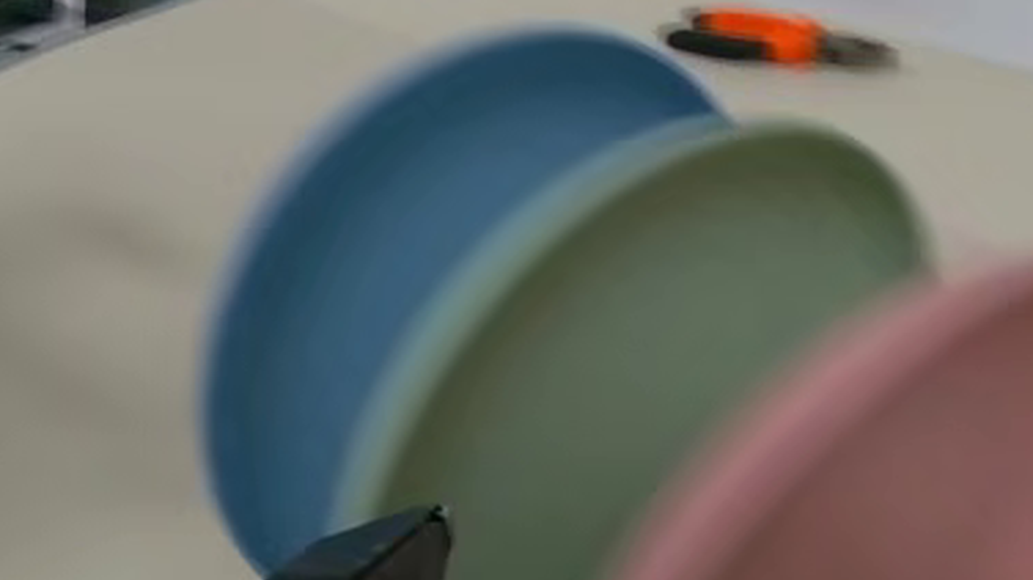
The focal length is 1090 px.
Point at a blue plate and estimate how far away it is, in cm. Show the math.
Location: (402, 185)
Edges: (207, 449), (610, 37)
Size in pixels = sqrt((610 - 207)^2 + (449 - 37)^2) = 576 px
Real size ≈ 14.3 cm
Depth = focal length * real size / size in pixels = 1090 * 14.3 / 576 = 27.1 cm
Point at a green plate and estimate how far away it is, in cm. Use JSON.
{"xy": [677, 270], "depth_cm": 22.1}
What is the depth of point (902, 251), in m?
0.264
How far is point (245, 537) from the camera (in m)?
0.267
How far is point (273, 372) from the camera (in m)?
0.261
